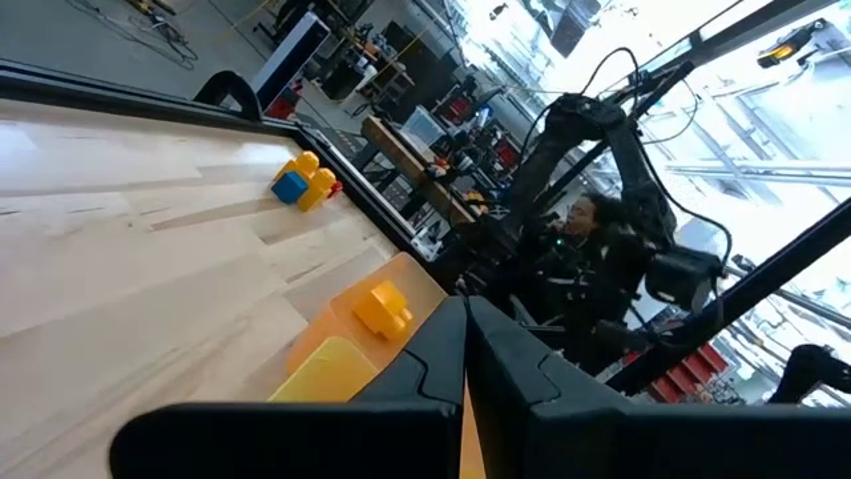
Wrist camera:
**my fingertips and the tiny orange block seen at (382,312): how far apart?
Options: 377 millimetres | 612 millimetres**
377 millimetres

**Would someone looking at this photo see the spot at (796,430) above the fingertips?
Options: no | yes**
no

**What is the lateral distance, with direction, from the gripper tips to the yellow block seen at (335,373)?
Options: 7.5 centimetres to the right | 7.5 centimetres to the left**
7.5 centimetres to the left

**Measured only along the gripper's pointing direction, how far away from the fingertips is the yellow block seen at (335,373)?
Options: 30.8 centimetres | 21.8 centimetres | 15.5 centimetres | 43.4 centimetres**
15.5 centimetres

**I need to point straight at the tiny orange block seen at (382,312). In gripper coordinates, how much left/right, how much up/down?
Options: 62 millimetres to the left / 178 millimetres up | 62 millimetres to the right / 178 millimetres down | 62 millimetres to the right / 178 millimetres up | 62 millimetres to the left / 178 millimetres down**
62 millimetres to the left / 178 millimetres down

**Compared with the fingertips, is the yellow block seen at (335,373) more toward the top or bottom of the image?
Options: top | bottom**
bottom

